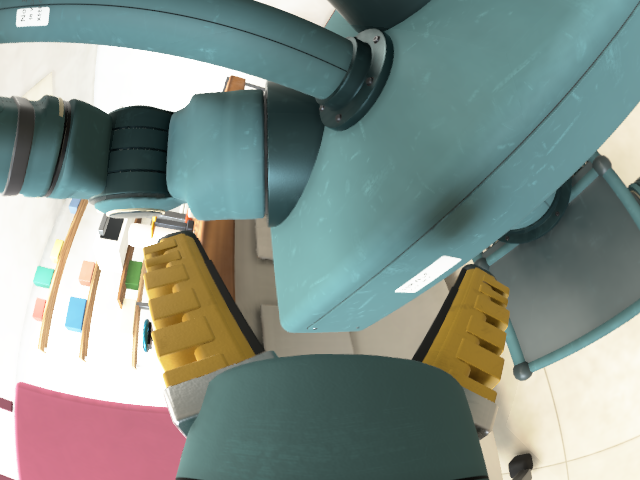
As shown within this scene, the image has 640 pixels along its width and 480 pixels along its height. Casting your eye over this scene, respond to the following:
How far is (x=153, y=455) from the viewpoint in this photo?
207 millimetres

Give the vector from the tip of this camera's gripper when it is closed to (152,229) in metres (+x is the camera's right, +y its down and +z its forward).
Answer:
(-0.482, -0.046, 0.566)

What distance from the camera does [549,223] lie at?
11.69 inches

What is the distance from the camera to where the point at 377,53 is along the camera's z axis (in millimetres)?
152

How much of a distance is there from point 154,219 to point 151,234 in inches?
1.82

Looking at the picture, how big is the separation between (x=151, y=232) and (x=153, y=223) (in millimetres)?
27

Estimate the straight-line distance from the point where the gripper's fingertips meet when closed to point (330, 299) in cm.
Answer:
7.7

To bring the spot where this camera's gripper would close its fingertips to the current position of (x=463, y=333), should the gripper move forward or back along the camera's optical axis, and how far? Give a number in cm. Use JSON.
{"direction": "back", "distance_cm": 4.4}

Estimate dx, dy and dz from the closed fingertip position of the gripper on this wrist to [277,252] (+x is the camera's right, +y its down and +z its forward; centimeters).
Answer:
(-4.7, -0.4, 15.5)

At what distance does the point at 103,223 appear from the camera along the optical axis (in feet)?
3.31

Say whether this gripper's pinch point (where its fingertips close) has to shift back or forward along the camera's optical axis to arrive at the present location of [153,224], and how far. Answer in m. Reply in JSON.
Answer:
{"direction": "forward", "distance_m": 0.576}

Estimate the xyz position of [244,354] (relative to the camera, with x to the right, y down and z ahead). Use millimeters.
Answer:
(-18, 28, 60)

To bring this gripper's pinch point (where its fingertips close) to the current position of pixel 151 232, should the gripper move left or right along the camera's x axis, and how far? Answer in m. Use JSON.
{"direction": "left", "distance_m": 0.488}

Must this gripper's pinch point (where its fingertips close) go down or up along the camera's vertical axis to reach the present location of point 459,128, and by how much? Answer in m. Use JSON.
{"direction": "up", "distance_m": 0.065}

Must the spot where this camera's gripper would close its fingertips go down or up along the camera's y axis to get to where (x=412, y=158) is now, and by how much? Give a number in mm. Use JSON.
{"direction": "up", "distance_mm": 57}

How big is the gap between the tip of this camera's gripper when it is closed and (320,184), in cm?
11.1

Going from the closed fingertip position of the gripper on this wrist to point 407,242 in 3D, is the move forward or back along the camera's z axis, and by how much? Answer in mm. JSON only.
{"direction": "forward", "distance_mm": 25}

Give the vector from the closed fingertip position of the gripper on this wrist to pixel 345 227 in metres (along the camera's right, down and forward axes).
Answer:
(0.011, -0.024, 0.055)

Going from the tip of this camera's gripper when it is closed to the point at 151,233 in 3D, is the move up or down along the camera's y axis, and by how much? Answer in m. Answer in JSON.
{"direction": "up", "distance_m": 0.035}
